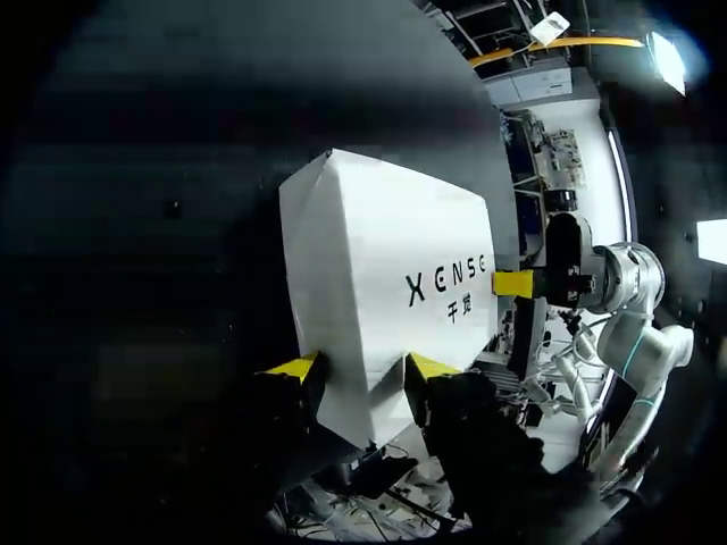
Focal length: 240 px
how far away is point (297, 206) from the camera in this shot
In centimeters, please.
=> 10.0 cm, roughly.
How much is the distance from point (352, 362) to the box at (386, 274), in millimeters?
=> approx 39 mm
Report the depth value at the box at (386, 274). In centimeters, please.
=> The depth is 10.0 cm.
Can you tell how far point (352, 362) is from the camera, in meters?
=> It's about 0.092 m away.
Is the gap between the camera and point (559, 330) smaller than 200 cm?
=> no
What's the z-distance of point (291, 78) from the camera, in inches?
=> 4.4 in.
